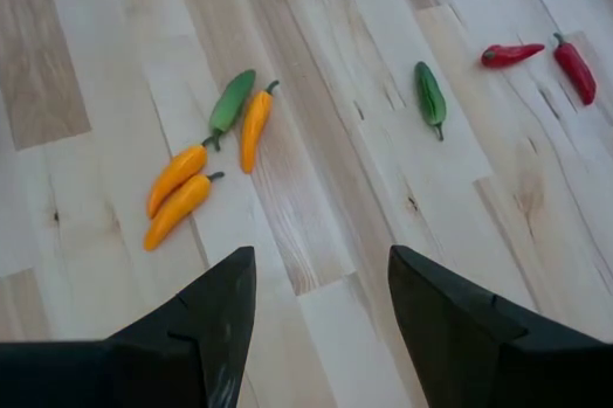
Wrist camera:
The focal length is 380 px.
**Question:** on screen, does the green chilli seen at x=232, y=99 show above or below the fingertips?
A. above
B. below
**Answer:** A

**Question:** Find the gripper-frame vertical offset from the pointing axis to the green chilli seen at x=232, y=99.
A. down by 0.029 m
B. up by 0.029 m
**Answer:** B

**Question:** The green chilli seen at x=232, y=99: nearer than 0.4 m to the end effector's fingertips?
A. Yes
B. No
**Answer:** A

